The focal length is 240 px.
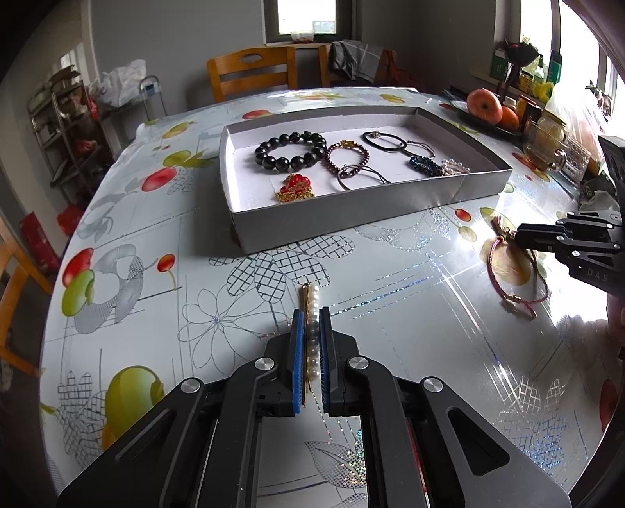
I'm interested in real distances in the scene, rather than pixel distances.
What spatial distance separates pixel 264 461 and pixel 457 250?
19.1 cm

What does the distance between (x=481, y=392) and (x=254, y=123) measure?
1.123 feet

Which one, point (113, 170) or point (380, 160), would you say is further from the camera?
point (113, 170)

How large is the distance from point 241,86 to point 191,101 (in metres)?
0.315

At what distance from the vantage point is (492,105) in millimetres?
328

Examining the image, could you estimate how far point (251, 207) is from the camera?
0.196 metres

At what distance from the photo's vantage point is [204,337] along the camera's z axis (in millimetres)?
127

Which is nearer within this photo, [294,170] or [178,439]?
[178,439]

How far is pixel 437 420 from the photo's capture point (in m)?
0.048

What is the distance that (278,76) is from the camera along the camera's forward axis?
2.992 feet

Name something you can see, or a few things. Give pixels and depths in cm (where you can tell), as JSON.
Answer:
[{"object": "black bead bracelet", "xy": [291, 151]}, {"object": "shallow grey box", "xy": [352, 211], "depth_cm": 16.5}, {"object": "pearl bracelet", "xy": [313, 309]}, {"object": "table", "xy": [512, 270], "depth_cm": 14.9}, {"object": "apple", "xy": [484, 102], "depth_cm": 33.7}, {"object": "glossy fruit-print cloth", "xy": [410, 313], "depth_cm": 13.4}]

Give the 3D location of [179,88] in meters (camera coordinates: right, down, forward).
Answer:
(-0.691, -0.884, 0.877)

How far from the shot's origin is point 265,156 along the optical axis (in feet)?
0.774

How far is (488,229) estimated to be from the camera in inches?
7.07

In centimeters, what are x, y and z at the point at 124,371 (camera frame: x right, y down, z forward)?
(-12.2, 7.3, 10.7)

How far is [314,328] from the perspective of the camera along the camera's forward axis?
12.8 cm

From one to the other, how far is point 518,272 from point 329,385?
18.7cm

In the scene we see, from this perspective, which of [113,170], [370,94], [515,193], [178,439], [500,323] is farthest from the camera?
[370,94]
